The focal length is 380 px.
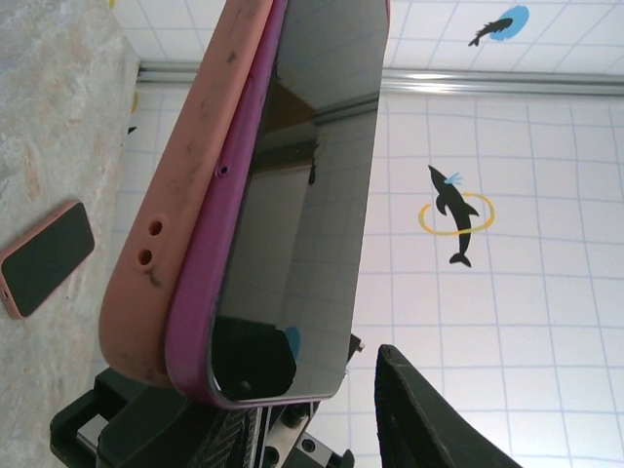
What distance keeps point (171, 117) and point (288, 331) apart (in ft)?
2.333

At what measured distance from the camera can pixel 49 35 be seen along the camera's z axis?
0.418 meters

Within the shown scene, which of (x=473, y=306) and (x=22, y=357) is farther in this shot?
(x=473, y=306)

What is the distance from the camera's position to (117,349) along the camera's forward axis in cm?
5.8

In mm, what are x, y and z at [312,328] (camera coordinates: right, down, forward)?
(0, 21, 88)

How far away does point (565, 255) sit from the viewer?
25.91 inches

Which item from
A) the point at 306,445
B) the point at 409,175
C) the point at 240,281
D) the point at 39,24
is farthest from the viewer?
the point at 409,175

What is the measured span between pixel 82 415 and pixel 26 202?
13.48 inches

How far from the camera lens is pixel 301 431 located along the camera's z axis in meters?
0.140

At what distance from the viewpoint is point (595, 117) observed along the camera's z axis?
72.5cm

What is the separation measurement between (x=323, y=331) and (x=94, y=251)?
1.714 ft

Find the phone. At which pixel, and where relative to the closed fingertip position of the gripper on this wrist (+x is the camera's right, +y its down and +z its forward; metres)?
(303, 195), offset (-0.003, -0.041, -0.018)

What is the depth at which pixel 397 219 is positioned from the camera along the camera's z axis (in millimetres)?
665

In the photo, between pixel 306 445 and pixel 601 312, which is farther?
pixel 601 312

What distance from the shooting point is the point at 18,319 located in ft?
1.229

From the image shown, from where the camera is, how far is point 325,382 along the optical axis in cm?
9.8

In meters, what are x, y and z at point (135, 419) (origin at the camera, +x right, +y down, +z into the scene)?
(-0.052, 0.054, 0.111)
